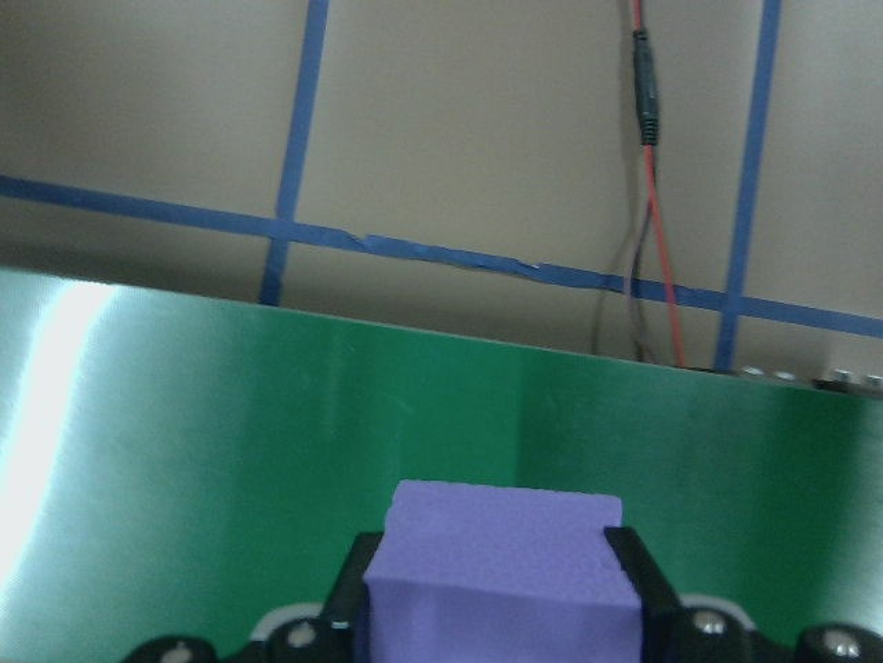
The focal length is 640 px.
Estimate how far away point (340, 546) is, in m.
0.252
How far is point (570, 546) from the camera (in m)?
0.142
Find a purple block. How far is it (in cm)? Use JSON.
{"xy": [486, 573], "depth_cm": 13.2}
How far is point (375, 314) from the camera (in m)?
0.326
